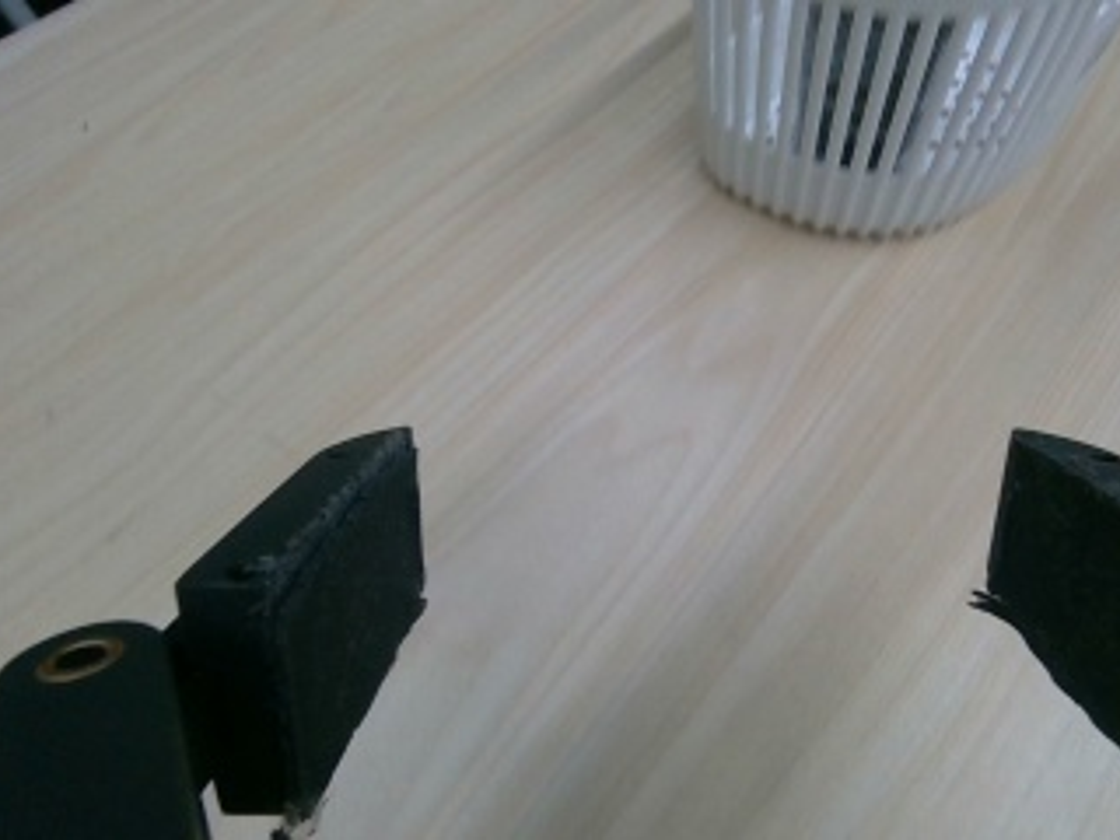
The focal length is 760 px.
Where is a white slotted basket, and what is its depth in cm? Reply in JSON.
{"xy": [883, 103], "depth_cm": 20.6}
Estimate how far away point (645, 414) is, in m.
0.227
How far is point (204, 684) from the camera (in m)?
0.066
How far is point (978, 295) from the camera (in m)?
0.244
